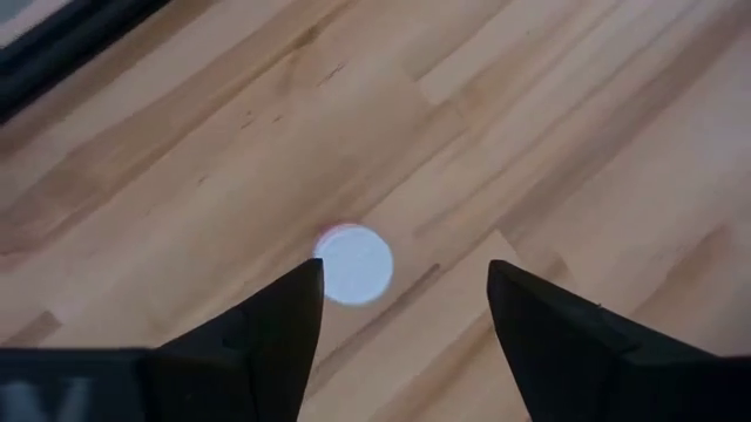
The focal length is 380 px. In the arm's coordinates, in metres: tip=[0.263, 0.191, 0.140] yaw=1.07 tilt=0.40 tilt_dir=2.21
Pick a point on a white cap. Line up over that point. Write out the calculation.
White cap: pixel (354, 264)
Going straight down, the gripper lands at: (372, 255)
Gap right in the picture ≈ -0.008 m
Gap up in the picture ≈ -0.004 m
Picture right, in the arm's axes = (cos(yaw), sin(yaw)) = (cos(1.07), sin(1.07)) = (0.480, 0.877)
Picture up, in the arm's axes = (-sin(yaw), cos(yaw)) = (-0.877, 0.480)
Move = gap right × picture right + gap up × picture up = -0.008 × (0.480, 0.877) + (-0.004) × (-0.877, 0.480) = (0.000, -0.009) m
Goal = tip + move = (0.263, 0.191) + (0.000, -0.009) = (0.263, 0.182) m
Distance to move = √(0.000² + (-0.009)²) = 0.009 m
Lined up to begin with (within 0.02 m)? 0.009 < 0.02, so yes
